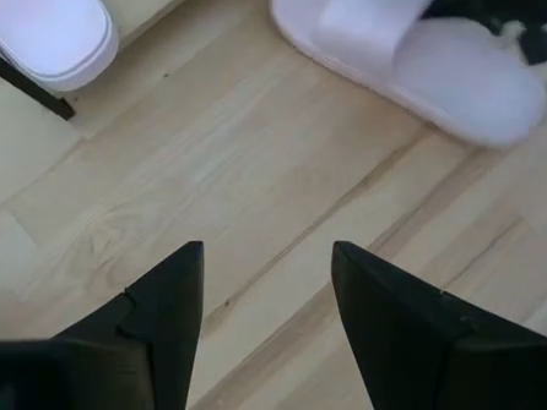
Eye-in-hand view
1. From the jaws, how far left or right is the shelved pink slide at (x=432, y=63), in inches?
Taken left-right from the claw, the shelved pink slide at (x=432, y=63) is located 6.6 in to the right.
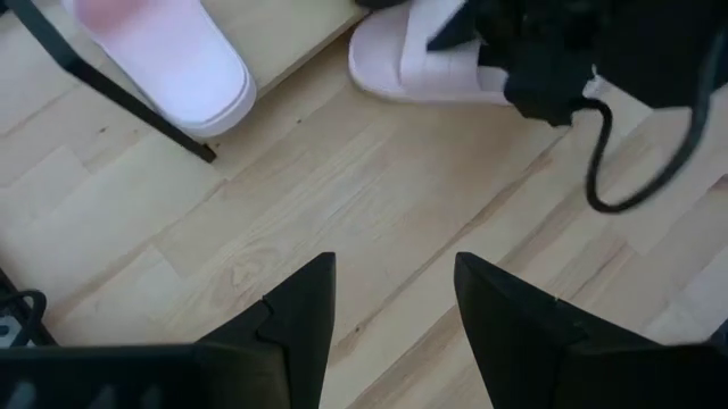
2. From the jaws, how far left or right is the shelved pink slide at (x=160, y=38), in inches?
Taken left-right from the claw, the shelved pink slide at (x=160, y=38) is located 7.5 in to the left.
